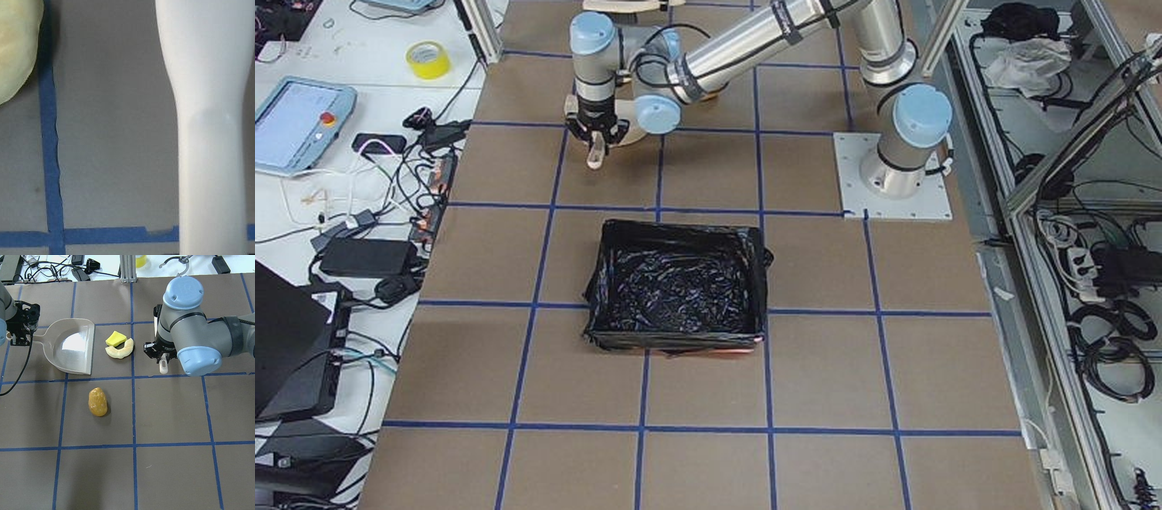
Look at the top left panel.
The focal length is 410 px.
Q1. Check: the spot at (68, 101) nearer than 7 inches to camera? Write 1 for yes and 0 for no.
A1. 0

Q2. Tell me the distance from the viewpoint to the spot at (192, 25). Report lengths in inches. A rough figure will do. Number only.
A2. 6

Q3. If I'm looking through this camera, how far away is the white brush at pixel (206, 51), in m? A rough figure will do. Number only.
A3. 0.14

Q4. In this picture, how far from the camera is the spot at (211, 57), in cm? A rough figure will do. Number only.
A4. 14

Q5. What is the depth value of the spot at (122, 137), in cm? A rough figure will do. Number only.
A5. 24

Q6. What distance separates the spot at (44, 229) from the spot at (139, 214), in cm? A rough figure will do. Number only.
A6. 6

